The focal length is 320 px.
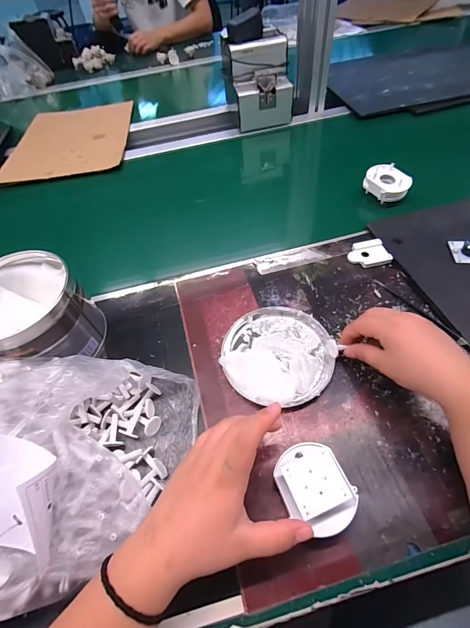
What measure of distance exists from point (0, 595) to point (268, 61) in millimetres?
903

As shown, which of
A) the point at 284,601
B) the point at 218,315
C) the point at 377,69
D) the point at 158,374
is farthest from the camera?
the point at 377,69

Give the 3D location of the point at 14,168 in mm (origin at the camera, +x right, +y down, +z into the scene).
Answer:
(-497, -328, 711)

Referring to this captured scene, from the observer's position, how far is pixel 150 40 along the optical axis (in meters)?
1.192

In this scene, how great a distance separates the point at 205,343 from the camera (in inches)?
15.67

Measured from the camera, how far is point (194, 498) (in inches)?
9.10

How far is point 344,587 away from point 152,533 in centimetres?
16.2

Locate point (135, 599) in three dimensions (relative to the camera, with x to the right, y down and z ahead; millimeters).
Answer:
(-66, 188, 208)

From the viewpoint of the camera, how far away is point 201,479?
238mm

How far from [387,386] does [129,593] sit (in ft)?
0.957

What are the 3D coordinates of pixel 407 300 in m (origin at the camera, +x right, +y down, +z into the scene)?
(0.224, -0.018, 0.409)

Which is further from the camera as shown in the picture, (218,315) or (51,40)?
(51,40)

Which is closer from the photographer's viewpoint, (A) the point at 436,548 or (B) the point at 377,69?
(A) the point at 436,548

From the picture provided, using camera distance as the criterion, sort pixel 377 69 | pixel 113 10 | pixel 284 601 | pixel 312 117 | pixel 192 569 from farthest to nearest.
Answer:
1. pixel 113 10
2. pixel 377 69
3. pixel 312 117
4. pixel 284 601
5. pixel 192 569

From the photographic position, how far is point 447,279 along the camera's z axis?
0.417 m

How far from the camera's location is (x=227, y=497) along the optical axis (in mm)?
227

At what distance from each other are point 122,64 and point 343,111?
922 mm

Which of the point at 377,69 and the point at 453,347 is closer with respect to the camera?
the point at 453,347

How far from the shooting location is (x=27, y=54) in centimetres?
103.6

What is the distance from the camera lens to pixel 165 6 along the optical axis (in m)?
1.303

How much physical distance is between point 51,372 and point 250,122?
676mm

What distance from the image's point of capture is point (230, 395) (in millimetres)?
356

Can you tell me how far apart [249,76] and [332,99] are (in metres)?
0.244
